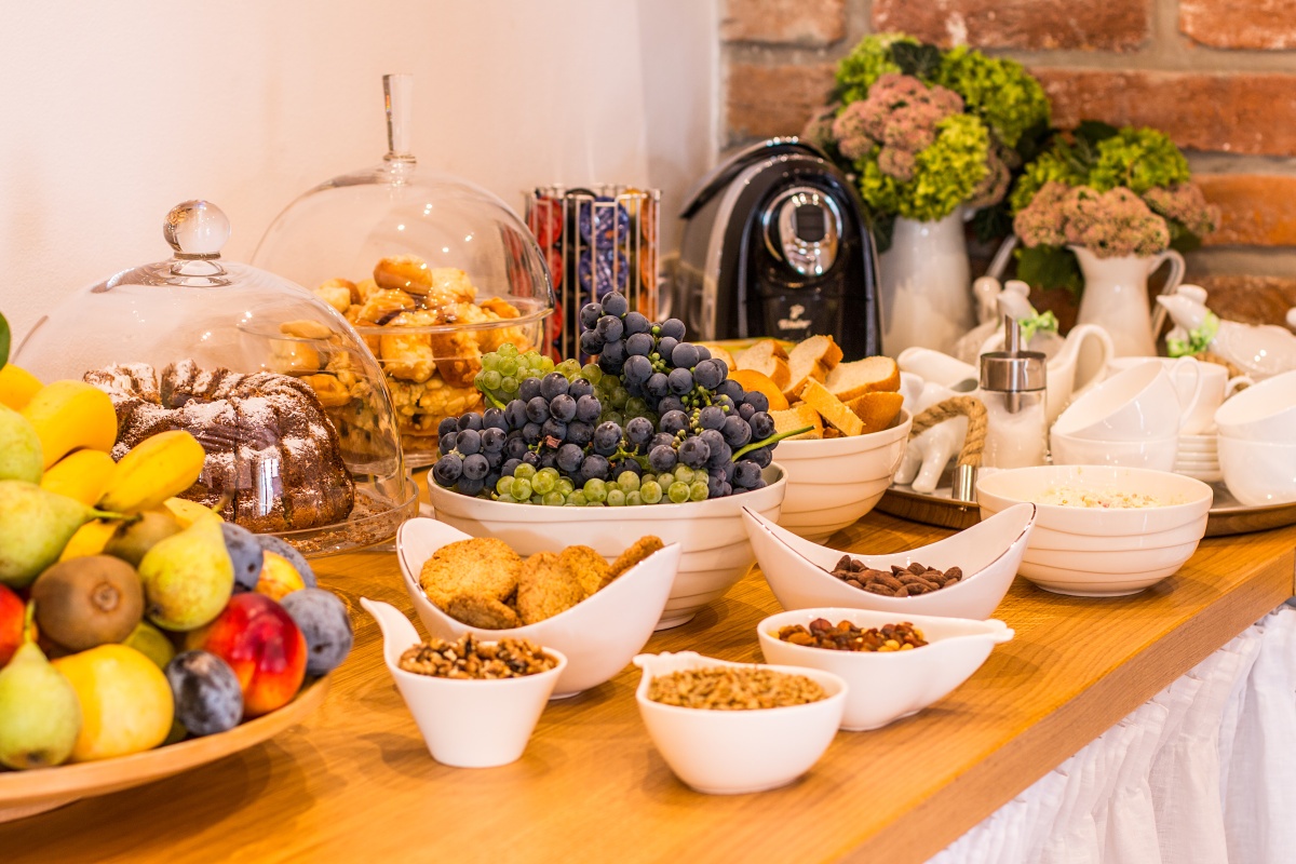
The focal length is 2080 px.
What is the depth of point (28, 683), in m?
1.15
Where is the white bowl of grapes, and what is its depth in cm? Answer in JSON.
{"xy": [615, 454], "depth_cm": 153.0}
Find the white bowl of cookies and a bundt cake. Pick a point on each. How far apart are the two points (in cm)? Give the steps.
White bowl of cookies: pixel (539, 596), depth ≈ 138.6 cm
Bundt cake: pixel (239, 441), depth ≈ 151.1 cm
Gap across the image ≈ 24.7 cm
Depth gap = 151.1 - 138.6 = 12.5 cm
Distance = √(gap across the image² + depth gap²) = √(24.7² + 12.5²) = 27.7 cm
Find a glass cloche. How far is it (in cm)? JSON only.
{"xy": [240, 388], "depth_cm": 155.1}
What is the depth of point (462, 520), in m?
1.53
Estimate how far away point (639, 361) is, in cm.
153.4
